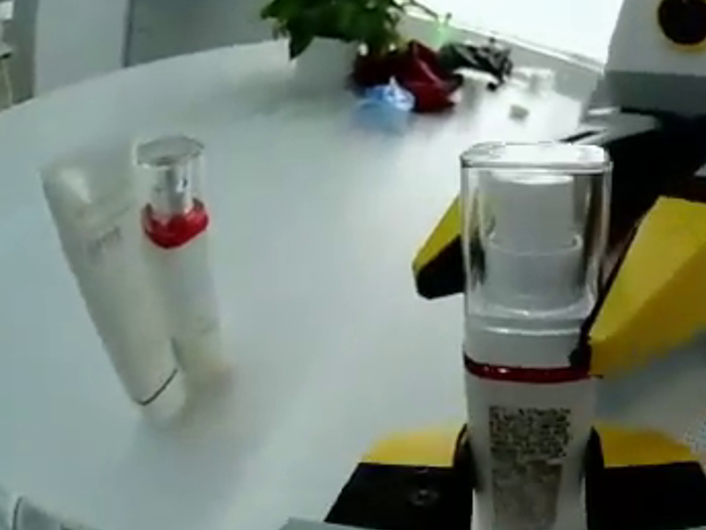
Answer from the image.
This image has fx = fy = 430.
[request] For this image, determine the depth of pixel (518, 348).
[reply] Looking through the camera, pixel (518, 348) is about 0.070m away.
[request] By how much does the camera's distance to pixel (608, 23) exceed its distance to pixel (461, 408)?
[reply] The difference in camera distance, pixel (608, 23) minus pixel (461, 408), is 1.316m.
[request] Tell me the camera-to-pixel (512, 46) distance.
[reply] The z-distance from the camera to pixel (512, 46) is 1.878m.
